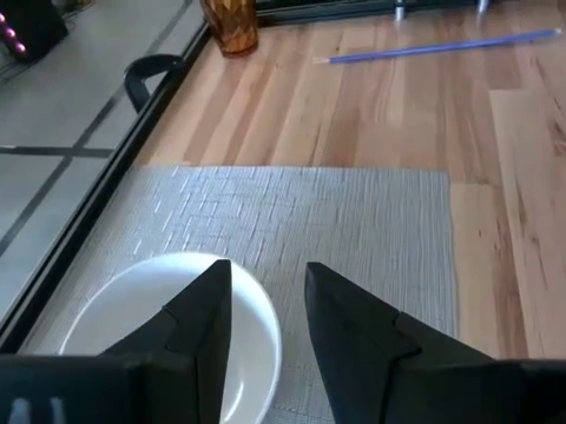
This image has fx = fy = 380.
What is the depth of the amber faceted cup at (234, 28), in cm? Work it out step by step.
Real size: about 7.4 cm
Endpoints: (211, 28), (257, 28)
Size in pixels = 257 - 211 = 46 px
Distance = focal length * real size / size in pixels = 380 * 7.4 / 46 = 61.1 cm
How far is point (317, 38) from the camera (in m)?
0.601
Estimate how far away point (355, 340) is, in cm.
7.3
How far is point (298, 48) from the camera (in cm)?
59.4
